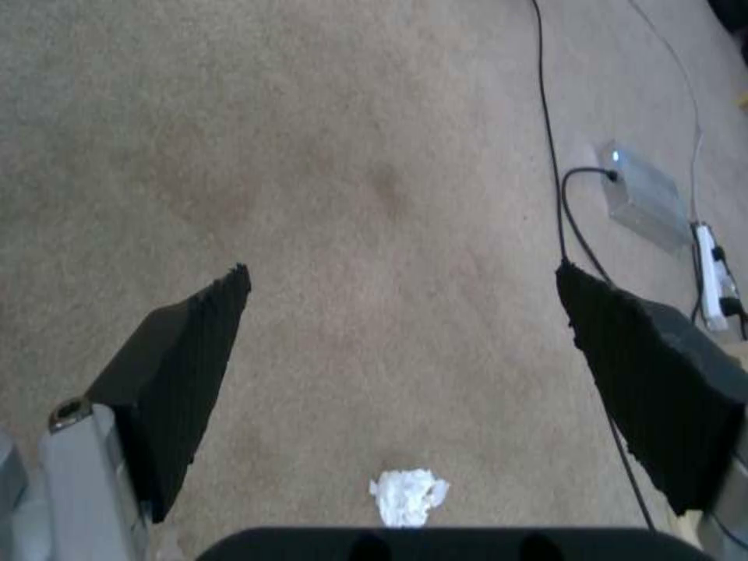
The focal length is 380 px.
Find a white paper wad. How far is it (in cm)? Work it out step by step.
Location: (409, 496)
Edge pixels: (373, 497), (445, 497)
Apparent size = 445 - 373 = 72 px
True size ≈ 7.2 cm
Distance from the camera = focal length · true size / apparent size = 380 · 7.2 / 72 = 38.0 cm
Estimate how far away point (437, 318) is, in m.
0.50
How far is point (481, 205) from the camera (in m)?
0.61
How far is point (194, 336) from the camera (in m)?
0.08
